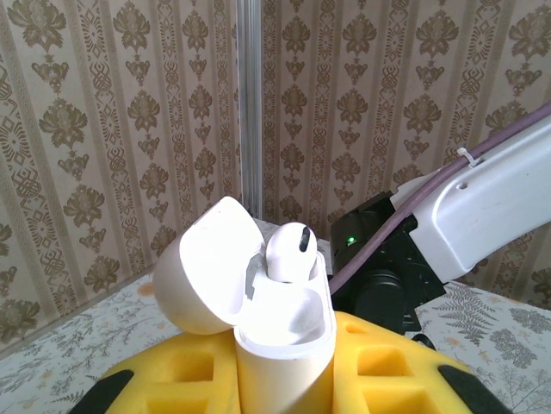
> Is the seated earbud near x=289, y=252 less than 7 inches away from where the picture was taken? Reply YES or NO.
YES
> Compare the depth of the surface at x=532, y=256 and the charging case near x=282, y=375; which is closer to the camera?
the charging case near x=282, y=375
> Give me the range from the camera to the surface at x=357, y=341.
2.8 inches
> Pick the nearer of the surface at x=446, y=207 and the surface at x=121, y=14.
the surface at x=446, y=207
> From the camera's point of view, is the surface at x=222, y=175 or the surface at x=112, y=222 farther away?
the surface at x=222, y=175
